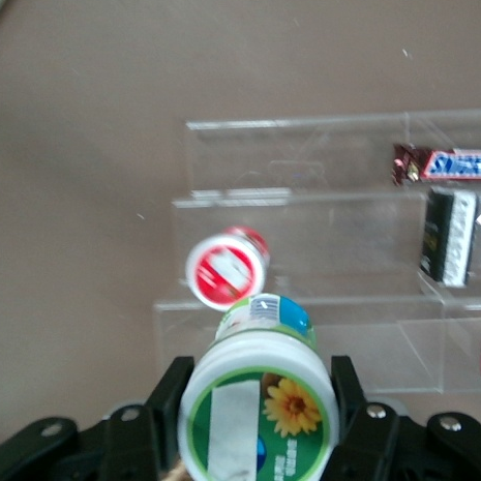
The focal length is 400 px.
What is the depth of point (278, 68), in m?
0.435
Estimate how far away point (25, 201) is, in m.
0.462
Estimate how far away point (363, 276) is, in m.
0.447
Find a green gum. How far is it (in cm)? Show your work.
Pixel: (260, 402)
Edge pixels: (186, 387), (332, 387)
Apparent size = 332 - 186 = 146 px
True size ≈ 4.7 cm
Depth = focal length · true size / apparent size = 400 · 4.7 / 146 = 12.9 cm
